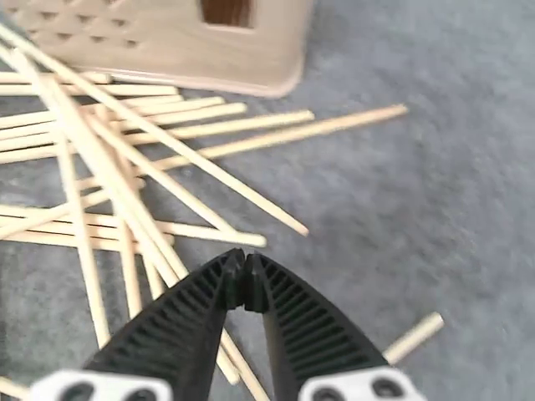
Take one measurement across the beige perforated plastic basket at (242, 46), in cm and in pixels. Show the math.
True size: about 13.1 cm
Edges: (43, 48), (304, 48)
Size in the image = 304 - 43 = 261 px
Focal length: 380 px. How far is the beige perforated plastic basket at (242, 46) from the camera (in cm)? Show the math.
Depth = focal length * true size / size in the image = 380 * 13.1 / 261 = 19.1 cm
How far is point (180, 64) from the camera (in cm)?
19.6
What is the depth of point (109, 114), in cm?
19.9
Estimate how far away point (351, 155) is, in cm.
21.5
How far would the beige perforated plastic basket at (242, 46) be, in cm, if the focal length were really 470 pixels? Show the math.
Depth = focal length * true size / size in the image = 470 * 13.1 / 261 = 23.6 cm
